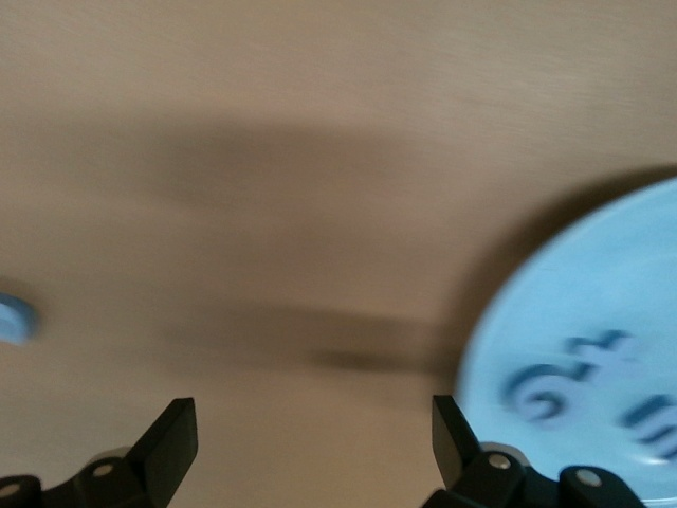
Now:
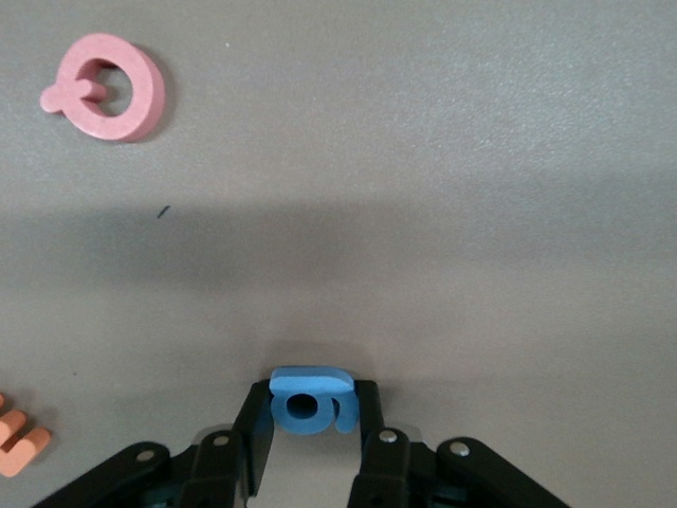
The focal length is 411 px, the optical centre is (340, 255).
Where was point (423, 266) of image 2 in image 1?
[61, 230]
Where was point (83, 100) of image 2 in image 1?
out of view
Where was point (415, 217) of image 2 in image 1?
[53, 193]
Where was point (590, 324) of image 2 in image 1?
[183, 296]
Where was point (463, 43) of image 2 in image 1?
[82, 68]
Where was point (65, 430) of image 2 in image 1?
out of view
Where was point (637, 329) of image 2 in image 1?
[216, 306]
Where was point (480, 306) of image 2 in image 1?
[104, 267]
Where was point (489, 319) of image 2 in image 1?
[110, 278]
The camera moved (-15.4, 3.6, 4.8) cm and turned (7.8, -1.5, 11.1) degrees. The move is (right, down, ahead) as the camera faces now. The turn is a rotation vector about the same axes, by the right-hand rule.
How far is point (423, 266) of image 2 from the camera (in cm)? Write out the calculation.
Same point in image 1: (61, 230)
Lens distortion: small
With the camera's turn undone = (61, 230) rotated by (-7.8, 1.5, -11.1) degrees = (80, 338)
Shift in x = 80 - 423 = -343 px
Pixels from centre = 80 - 340 = -260 px
Depth = (focal length * move right - pixels from centre * move ahead) / shift = (411 * (-15.4) - (-260) * 4.8) / (-343) = (-6329.4 - (-1248)) / (-343) = -5081.4 / (-343) = 14.8 cm
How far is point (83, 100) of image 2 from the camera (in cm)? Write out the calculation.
Same point in image 1: out of view, so can't triangulate
Depth by eye ~ 13.4 cm
